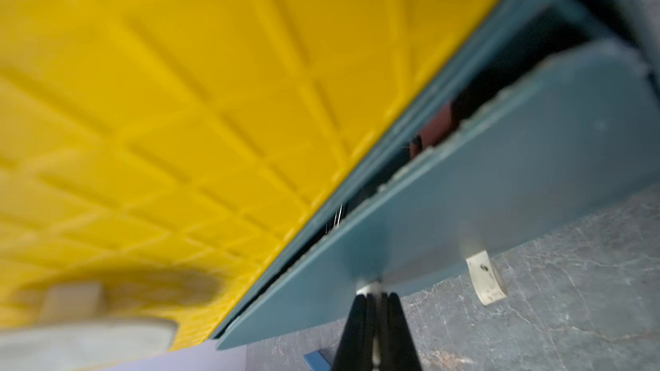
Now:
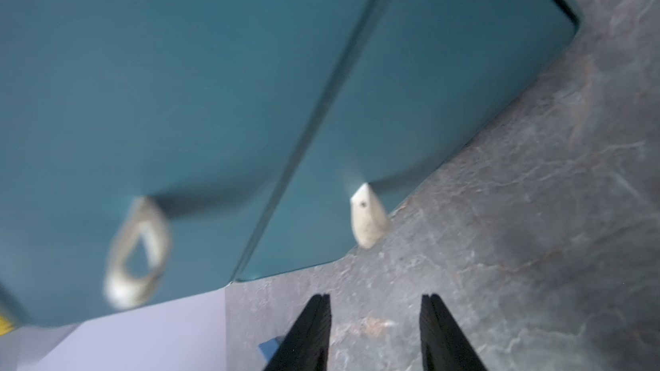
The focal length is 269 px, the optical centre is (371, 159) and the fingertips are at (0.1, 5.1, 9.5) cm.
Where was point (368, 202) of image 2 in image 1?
[489, 267]
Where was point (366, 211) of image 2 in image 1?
[489, 274]
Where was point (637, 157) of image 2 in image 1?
out of view
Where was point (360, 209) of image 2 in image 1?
[481, 271]
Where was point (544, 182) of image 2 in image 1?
[647, 273]
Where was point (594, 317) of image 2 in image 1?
out of view
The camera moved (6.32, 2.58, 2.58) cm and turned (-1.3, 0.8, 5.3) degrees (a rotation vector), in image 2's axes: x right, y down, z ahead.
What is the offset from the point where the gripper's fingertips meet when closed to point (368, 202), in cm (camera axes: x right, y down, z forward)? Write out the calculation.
In image 1: (489, 267)
Lens distortion: small
Corrected for the turn = (489, 267) rotated by (1.3, -0.8, -5.3) degrees = (493, 248)
Shift in x = 493 − 368 = 125 px
Pixels from centre = 493 − 371 = 122 px
Depth = (focal length × move right − pixels from centre × move ahead) ÷ shift = (269 × 6.32 − 122 × 2.58) ÷ 125 = (1700.08 − 314.76) ÷ 125 = 1385.32 ÷ 125 = 11.1 cm
Right of the camera ≈ -0.1 cm
Down from the camera ≈ 1.6 cm
Offset = (right, down, depth) − fingertips = (-0.1, 1.6, 11.1) − (0.1, 5.1, 9.5) = (-0.2, -3.5, 1.6) cm
If I closed now, would that point be between the fingertips? no
